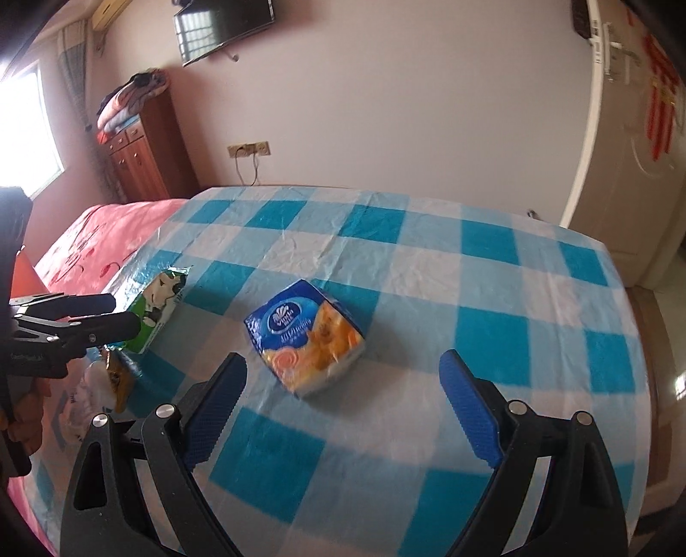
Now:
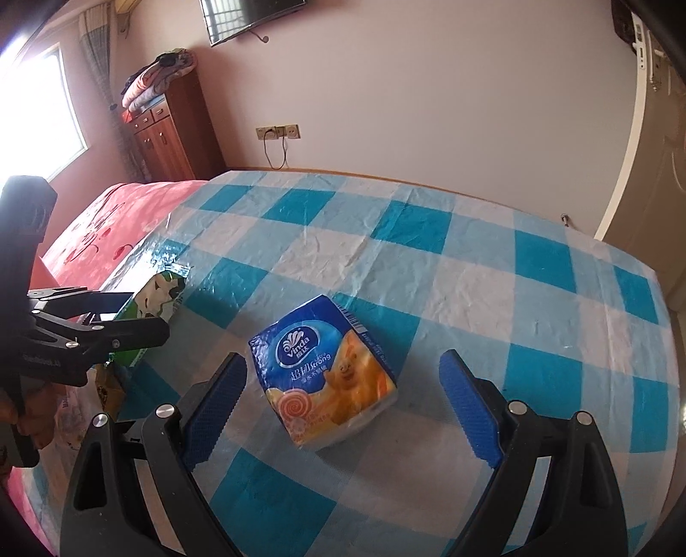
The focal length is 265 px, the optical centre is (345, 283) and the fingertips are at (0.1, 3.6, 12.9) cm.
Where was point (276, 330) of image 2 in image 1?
[266, 307]
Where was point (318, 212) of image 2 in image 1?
[293, 218]
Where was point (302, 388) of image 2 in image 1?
[291, 345]
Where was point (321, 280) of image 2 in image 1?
[299, 270]
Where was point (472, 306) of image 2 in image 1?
[423, 280]
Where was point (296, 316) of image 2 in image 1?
[281, 296]
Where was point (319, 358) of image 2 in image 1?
[302, 323]
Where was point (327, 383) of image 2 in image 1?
[309, 340]
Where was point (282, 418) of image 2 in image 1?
[276, 371]
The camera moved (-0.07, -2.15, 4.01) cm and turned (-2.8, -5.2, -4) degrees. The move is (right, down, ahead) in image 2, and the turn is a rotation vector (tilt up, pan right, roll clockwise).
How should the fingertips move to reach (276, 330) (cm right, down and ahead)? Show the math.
Same point in image 1: (266, 307)
Lens distortion: small
Without the rotation = (266, 307) rotated by (2.8, 5.2, 4) degrees = (291, 289)
Disparity in y = 289 - 330 = -41 px
Pixels from centre = 289 - 283 = 6 px
Depth = (focal length * move down - pixels from centre * move ahead) / disparity = (265 * (-2.15) - 6 * 4.01) / (-41) = (-569.75 - 24.06) / (-41) = -593.81 / (-41) = 14.5 cm
Right of the camera ~ -3.9 cm
Down from the camera ~ 2.7 cm
From the fingertips = (right, down, depth) - fingertips = (-3.9, 2.7, 14.5) - (0.1, 3.6, 12.9) = (-4.0, -0.9, 1.6) cm
Is that point where the fingertips would close? no
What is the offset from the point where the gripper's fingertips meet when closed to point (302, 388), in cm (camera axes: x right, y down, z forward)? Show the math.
Same point in image 1: (291, 345)
Lens distortion: too large to triangulate
Depth ~ 11.6 cm
Right of the camera ~ -2.0 cm
Down from the camera ~ 4.9 cm
From the fingertips = (right, down, depth) - fingertips = (-2.0, 4.9, 11.6) - (0.1, 3.6, 12.9) = (-2.1, 1.3, -1.3) cm
Is that point where the fingertips would close? maybe
